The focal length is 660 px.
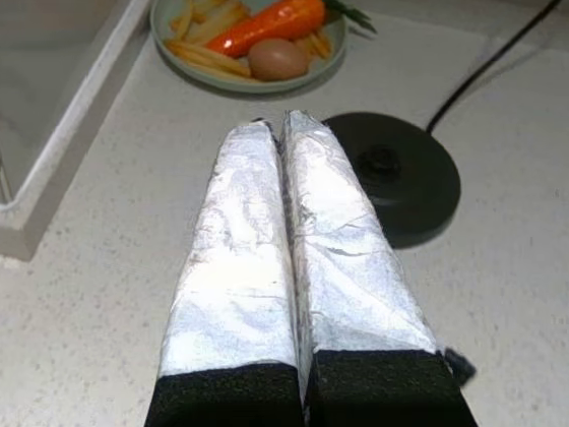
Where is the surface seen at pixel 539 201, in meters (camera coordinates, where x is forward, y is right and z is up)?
(0.589, 0.215, 0.011)

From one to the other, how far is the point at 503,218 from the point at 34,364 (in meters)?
0.388

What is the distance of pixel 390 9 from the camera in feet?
2.341

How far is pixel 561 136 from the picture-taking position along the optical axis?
64.2cm

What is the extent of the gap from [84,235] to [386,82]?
1.086 ft

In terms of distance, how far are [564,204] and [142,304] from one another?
36.7cm

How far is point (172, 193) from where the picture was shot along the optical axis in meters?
0.536

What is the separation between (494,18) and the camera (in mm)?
714

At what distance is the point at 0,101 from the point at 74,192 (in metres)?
0.135

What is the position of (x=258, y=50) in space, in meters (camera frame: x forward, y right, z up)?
(0.609, -0.025, 0.152)

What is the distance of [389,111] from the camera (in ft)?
2.075

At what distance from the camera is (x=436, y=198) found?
1.823ft

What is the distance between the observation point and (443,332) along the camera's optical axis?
1.627 feet

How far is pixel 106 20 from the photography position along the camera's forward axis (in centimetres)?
55.7

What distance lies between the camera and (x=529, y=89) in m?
0.678

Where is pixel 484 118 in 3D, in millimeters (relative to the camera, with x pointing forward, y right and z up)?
(644, 187, 91)

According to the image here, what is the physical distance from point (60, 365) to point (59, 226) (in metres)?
0.115
